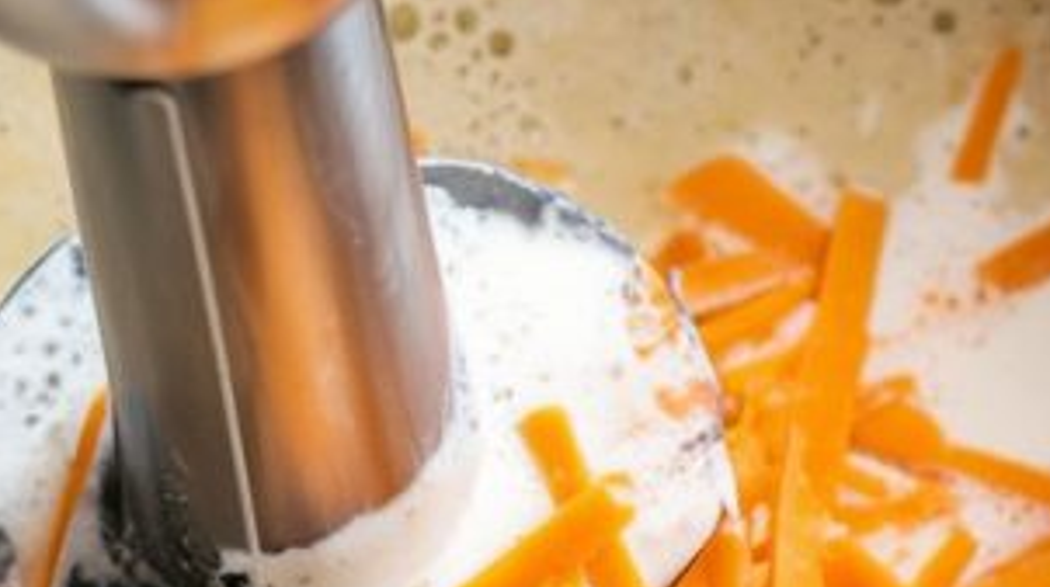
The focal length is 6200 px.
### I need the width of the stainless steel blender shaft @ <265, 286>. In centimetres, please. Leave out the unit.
4

